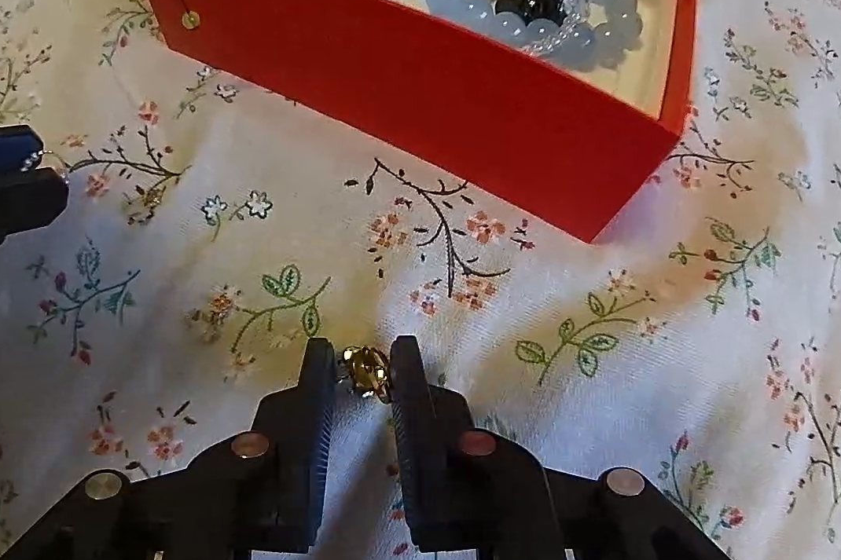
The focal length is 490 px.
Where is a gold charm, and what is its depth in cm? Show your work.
Location: (363, 365)
Edge pixels: (363, 346), (365, 396)
Size in pixels = sqrt((365 - 363)^2 + (396 - 346)^2) = 50 px
Physical size ≈ 1.3 cm
Depth = focal length * physical size / size in pixels = 490 * 1.3 / 50 = 12.7 cm
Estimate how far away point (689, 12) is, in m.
0.12
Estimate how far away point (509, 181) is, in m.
0.14
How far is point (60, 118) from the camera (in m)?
0.17
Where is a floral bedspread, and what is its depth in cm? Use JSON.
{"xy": [774, 334], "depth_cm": 11.7}
